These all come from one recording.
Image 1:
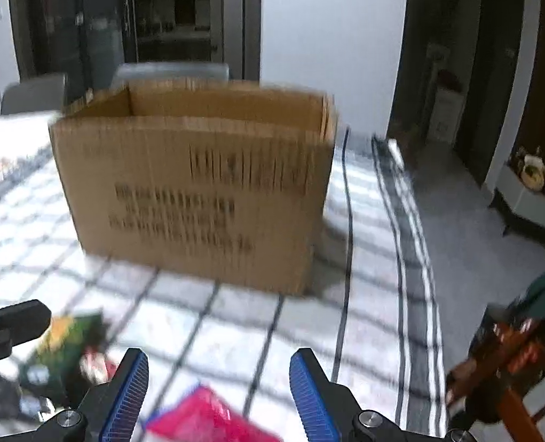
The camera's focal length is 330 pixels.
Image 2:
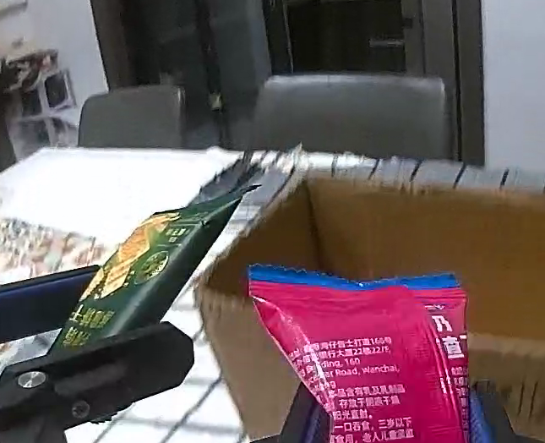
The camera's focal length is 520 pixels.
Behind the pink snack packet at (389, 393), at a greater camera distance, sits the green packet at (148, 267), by 5.2 centimetres.
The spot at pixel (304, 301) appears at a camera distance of 11.7 centimetres.
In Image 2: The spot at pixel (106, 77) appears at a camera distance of 215.1 centimetres.
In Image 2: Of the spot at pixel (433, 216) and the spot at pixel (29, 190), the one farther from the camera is the spot at pixel (29, 190).
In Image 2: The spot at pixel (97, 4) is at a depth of 200.2 centimetres.
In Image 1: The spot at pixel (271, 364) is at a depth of 23.5 centimetres.
